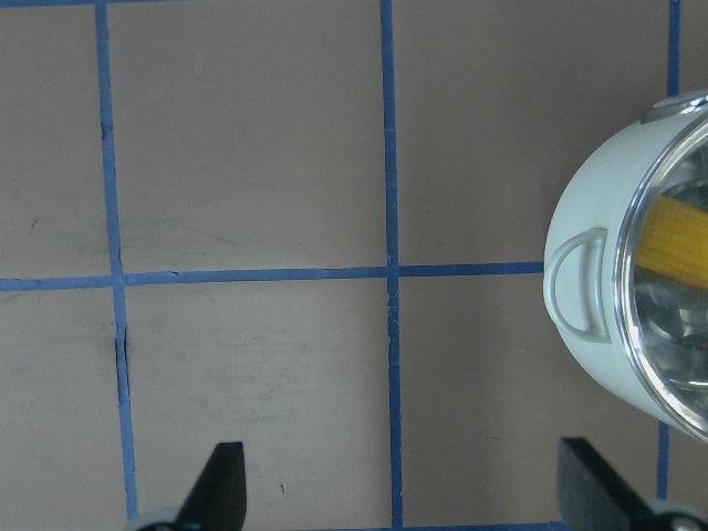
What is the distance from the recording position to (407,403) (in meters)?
0.45

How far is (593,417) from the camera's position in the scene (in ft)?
1.48

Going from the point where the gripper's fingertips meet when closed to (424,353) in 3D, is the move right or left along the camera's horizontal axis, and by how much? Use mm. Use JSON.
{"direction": "right", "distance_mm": 45}

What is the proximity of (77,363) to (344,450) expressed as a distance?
24.7cm

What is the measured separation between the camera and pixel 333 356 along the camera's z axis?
449 mm

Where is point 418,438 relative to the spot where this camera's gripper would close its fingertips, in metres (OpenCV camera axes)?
(0.041, 0.096, 0.294)

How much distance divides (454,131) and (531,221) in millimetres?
102

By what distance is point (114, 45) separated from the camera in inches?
16.83

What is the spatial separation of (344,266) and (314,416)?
5.37 inches

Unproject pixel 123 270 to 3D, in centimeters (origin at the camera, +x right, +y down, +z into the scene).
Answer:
(-20.4, 0.5, 44.3)

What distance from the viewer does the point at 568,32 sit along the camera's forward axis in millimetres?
426

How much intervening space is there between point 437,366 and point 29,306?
1.183ft

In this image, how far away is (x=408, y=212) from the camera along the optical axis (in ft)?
1.44

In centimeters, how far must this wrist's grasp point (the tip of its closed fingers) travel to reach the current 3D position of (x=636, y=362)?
20.9

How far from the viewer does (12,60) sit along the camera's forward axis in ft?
1.41

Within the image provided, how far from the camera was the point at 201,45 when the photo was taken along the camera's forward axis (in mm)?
427

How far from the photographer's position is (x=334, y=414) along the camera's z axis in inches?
17.83

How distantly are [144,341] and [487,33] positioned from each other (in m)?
0.39

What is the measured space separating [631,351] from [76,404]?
0.44m

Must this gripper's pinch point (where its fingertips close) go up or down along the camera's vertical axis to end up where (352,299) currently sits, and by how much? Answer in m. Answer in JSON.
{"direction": "up", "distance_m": 0.028}

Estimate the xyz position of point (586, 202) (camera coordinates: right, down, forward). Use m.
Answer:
(0.158, -0.043, 0.354)

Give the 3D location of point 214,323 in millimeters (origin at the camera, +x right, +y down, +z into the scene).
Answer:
(-126, 51, 446)
